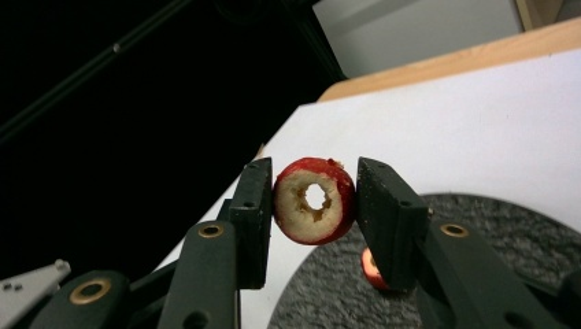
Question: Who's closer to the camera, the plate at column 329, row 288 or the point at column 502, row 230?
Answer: The point at column 502, row 230

